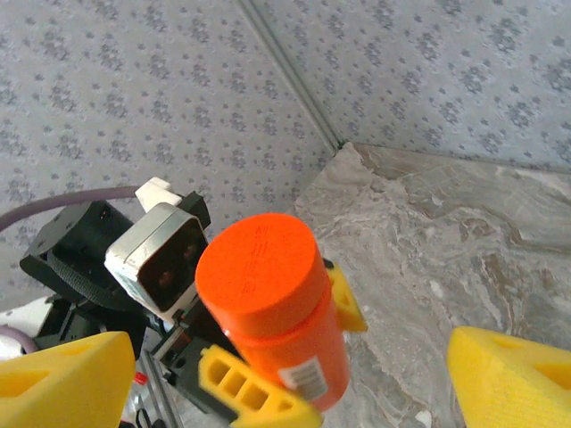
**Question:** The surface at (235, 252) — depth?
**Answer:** approx. 5.5 inches

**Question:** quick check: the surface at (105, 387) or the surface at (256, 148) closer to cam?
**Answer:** the surface at (105, 387)

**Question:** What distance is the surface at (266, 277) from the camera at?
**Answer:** approx. 5.0 inches

